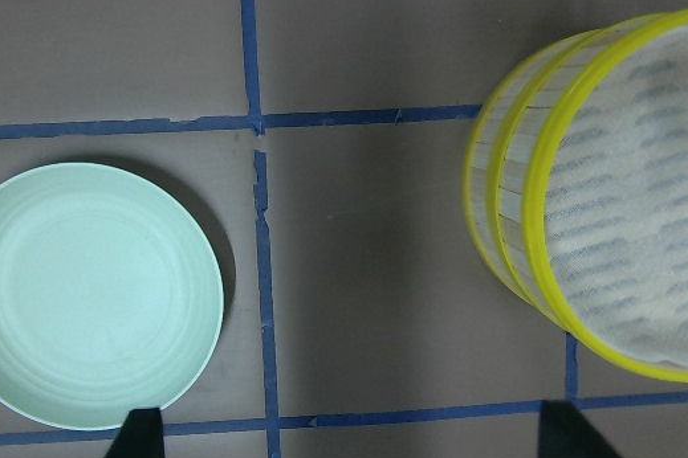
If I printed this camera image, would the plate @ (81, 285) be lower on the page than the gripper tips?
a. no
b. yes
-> a
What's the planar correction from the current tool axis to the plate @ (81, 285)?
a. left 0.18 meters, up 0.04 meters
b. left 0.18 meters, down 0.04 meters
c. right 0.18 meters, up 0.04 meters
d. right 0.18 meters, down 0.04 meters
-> b
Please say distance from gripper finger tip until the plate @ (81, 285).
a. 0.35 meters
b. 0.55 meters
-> a
